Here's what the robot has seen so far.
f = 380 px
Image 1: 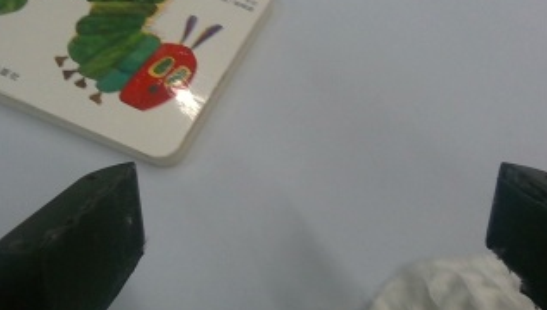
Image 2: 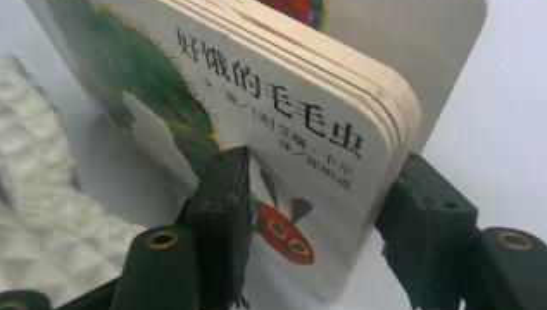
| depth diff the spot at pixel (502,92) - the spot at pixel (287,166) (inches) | 5.6 |
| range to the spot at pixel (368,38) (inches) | 5.2 |
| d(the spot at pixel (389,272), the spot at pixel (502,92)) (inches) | 5.6 |
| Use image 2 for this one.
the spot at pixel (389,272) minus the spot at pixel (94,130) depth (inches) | -2.3 |
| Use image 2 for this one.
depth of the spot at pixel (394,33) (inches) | 4.8 |
